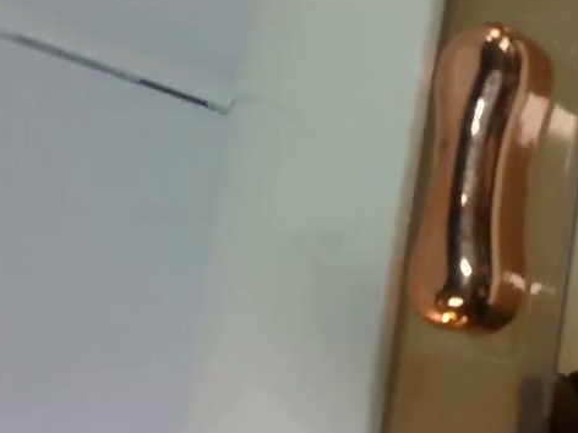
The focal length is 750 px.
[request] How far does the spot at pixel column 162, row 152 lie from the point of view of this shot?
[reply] About 40.0cm.
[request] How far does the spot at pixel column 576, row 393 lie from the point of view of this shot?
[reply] About 11.0cm.
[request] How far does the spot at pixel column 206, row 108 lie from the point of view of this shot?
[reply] About 41.2cm.
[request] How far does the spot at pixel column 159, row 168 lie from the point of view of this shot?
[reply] About 40.2cm.
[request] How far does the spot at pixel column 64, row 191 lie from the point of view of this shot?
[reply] About 37.0cm.
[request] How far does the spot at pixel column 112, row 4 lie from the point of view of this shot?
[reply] About 36.2cm.
